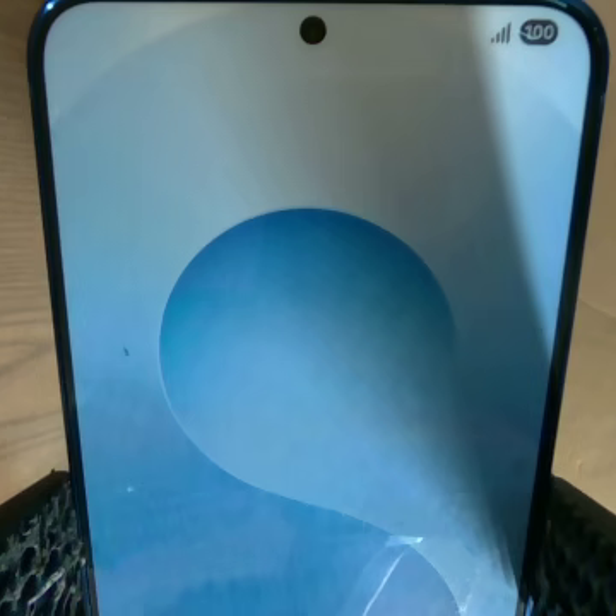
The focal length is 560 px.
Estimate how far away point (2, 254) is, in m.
0.29
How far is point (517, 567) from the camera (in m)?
0.09
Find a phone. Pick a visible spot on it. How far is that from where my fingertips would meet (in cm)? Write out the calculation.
Where the fingertips would meet: pixel (307, 505), depth ~ 9.5 cm
Phone: pixel (317, 161), depth ~ 7.3 cm
Ahead = object depth - fingertip depth = 7.3 - 9.5 = -2.2 cm
Right of the fingertips ~ 0.2 cm
Down from the fingertips ~ -5.3 cm
Distance = sqrt(ahead**2 + right**2 + down**2) = sqrt((-2.2)**2 + 0.2**2 + (-5.3)**2) = 5.7 cm
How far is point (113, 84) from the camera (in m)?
0.07
